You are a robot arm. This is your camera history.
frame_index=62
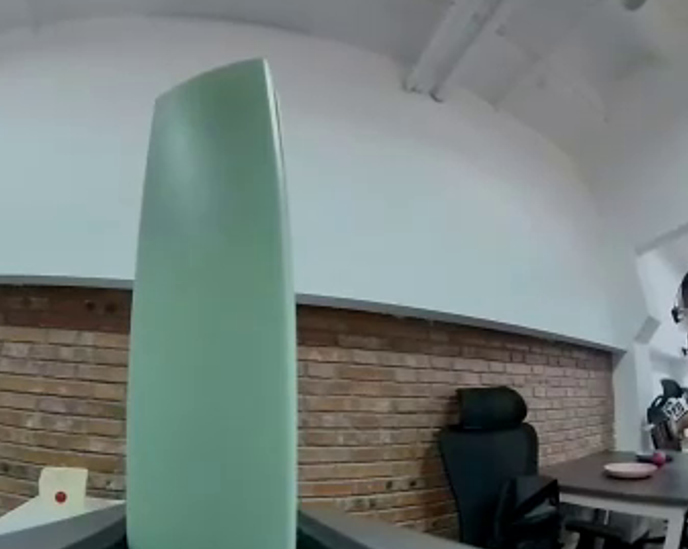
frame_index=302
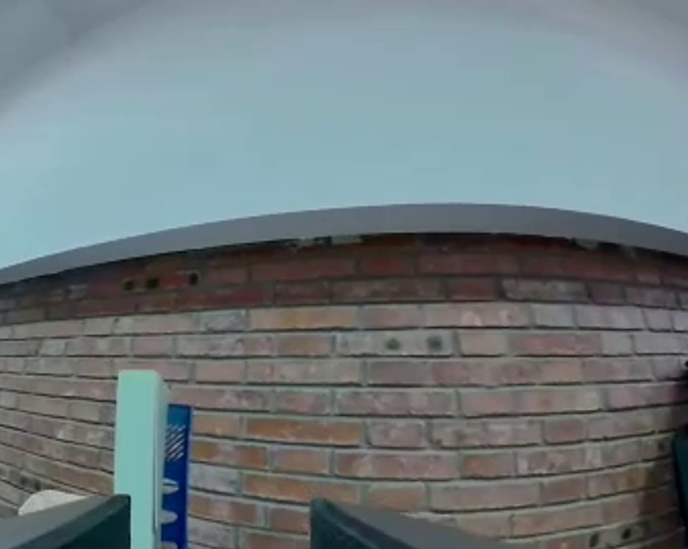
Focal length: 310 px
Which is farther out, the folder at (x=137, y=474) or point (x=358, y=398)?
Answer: point (x=358, y=398)
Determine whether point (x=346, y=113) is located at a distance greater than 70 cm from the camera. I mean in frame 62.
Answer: yes
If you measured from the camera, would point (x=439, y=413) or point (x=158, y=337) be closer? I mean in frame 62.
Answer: That would be point (x=158, y=337).
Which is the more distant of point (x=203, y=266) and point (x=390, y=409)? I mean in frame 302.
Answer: It would be point (x=203, y=266).
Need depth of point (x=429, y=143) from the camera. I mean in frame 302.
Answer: Its depth is about 67.3 cm.
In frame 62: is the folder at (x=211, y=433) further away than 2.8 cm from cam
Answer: yes
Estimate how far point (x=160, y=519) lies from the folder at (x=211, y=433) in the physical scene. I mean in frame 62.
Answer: approx 3.0 cm
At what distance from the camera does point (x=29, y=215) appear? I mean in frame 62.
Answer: 68.3 cm or so.
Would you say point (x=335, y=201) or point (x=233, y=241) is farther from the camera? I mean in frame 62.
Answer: Point (x=335, y=201) lies farther out.
